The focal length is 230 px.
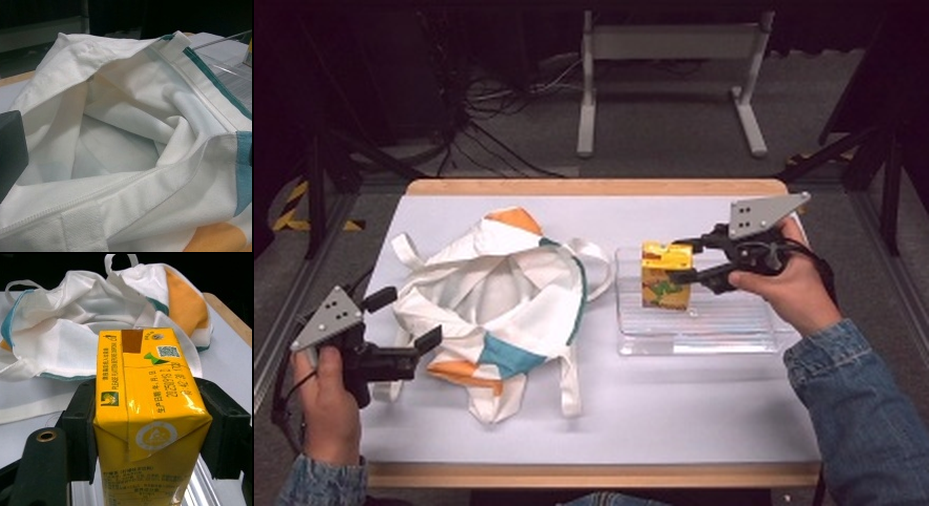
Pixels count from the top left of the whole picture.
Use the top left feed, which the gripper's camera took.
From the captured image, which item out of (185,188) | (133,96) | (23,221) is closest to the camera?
(23,221)

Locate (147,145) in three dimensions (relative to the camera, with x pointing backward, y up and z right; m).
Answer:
(-0.293, -0.025, 0.028)

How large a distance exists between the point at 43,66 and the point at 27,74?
300mm

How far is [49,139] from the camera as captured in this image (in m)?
0.24

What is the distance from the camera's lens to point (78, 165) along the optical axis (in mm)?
237

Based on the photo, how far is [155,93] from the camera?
0.28 meters

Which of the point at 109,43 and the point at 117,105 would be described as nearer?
the point at 109,43

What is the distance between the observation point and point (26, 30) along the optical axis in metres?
1.65

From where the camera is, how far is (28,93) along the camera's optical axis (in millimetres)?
196

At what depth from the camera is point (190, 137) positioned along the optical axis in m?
0.21

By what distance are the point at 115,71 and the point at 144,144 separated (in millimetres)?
99

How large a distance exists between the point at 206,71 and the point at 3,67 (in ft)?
5.74

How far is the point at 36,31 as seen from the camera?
169.9cm

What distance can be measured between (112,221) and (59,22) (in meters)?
1.94

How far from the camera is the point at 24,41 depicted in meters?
1.68

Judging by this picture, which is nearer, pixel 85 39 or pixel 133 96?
pixel 85 39

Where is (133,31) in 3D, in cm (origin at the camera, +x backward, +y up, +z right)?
(-220.9, 92.6, 6.6)

